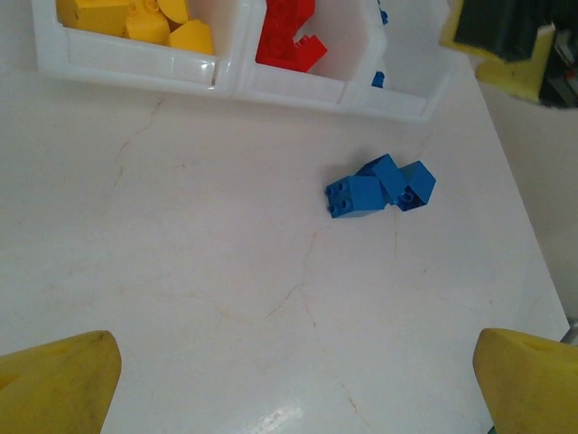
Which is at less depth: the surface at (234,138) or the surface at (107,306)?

The surface at (107,306).

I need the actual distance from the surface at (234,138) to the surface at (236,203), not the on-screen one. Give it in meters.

0.056 m.

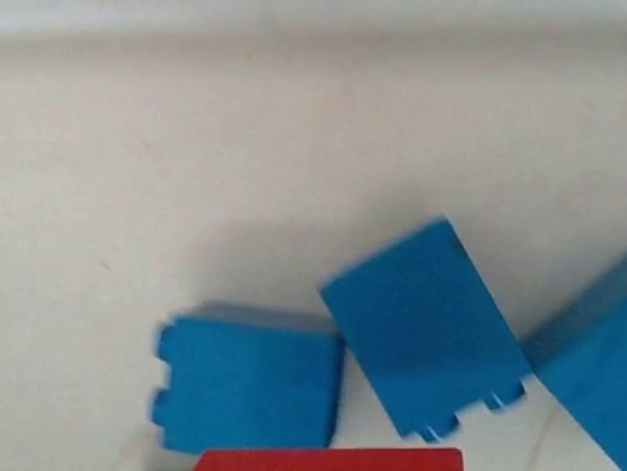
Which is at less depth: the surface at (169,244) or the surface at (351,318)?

The surface at (351,318).

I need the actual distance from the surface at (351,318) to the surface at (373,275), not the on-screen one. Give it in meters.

0.010 m.

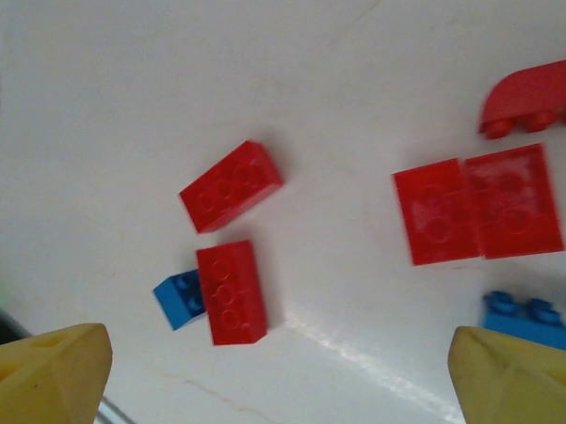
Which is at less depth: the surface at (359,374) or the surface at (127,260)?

The surface at (359,374).

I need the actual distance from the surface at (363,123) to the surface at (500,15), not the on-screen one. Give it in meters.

0.083 m.

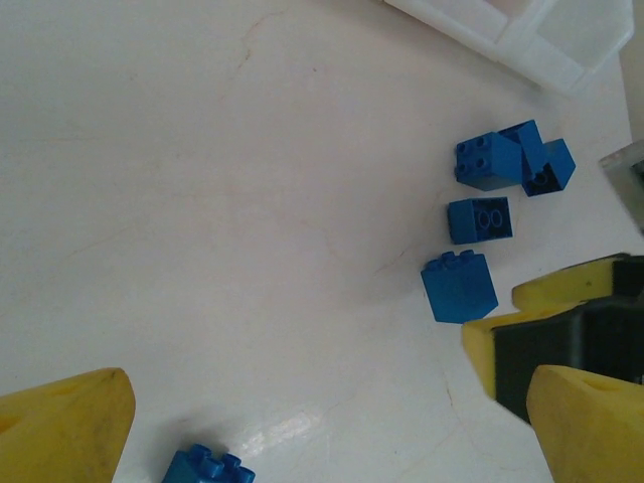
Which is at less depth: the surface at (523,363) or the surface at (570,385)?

The surface at (570,385).

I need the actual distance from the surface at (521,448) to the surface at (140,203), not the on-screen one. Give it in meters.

0.344 m.

